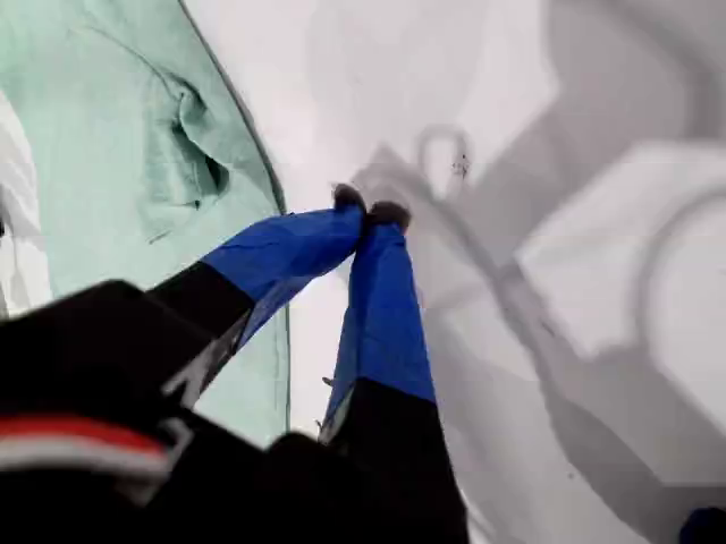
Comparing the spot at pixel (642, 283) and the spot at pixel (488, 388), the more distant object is the spot at pixel (488, 388).
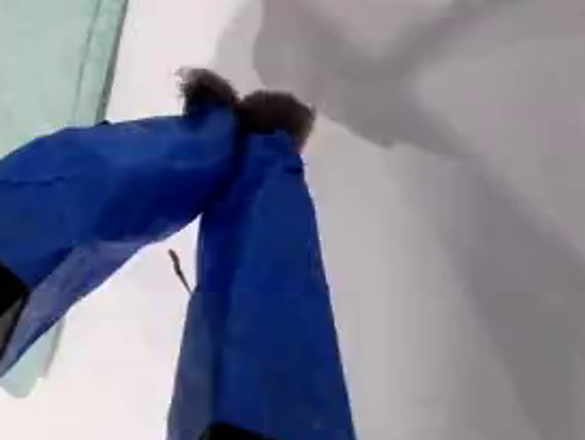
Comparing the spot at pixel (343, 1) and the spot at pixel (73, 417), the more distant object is the spot at pixel (73, 417).
